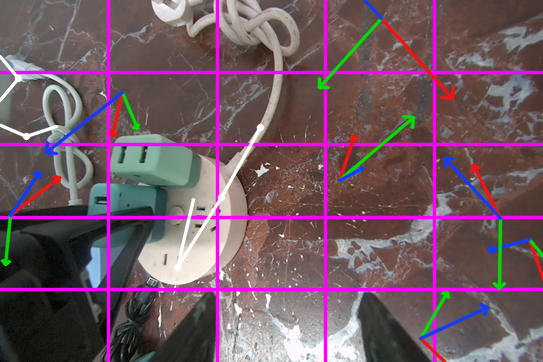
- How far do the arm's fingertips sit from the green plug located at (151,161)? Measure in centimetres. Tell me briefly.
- 11.4 cm away.
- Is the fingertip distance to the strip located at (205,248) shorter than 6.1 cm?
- no
